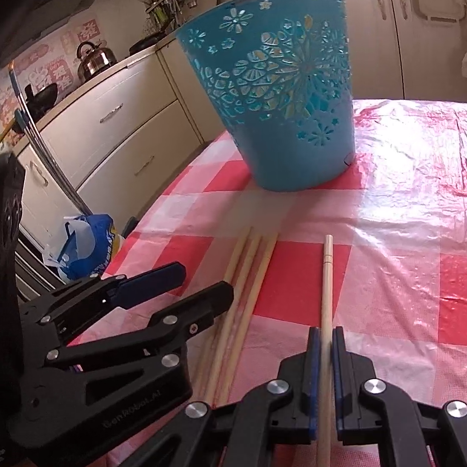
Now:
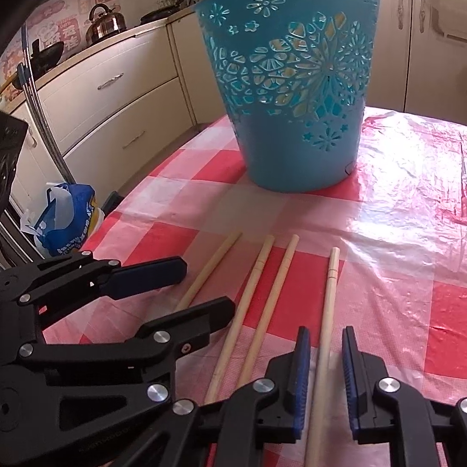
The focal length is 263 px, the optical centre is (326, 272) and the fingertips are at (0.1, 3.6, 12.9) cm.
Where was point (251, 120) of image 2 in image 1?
[246, 128]
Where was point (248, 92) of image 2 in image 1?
[238, 103]
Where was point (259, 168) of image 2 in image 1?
[262, 172]
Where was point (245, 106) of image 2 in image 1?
[238, 116]
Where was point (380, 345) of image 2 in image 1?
[392, 320]
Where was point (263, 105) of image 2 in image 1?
[254, 112]
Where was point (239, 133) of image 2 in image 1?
[239, 142]
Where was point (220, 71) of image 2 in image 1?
[210, 88]
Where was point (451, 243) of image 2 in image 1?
[454, 215]
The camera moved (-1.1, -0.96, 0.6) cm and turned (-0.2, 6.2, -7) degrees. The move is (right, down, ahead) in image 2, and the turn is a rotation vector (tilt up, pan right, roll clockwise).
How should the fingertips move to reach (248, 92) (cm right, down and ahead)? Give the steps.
Match in image 1: (238, 103)
Lens distortion: too large to triangulate
Estimated depth ≈ 12.6 cm
Right of the camera ≈ -4.7 cm
Down from the camera ≈ -10.8 cm
Offset = (right, down, depth) − fingertips = (-4.7, -10.8, 12.6) − (0.1, 3.6, 12.9) = (-4.8, -14.4, -0.3) cm
Is that point where the fingertips would close? no
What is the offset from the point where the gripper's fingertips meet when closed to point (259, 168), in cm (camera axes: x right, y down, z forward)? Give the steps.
Match in image 1: (262, 172)
Lens distortion: too large to triangulate
Estimated depth ≈ 18.6 cm
Right of the camera ≈ -5.2 cm
Down from the camera ≈ -8.0 cm
Offset = (right, down, depth) − fingertips = (-5.2, -8.0, 18.6) − (0.1, 3.6, 12.9) = (-5.3, -11.6, 5.7) cm
Is that point where the fingertips would close? no
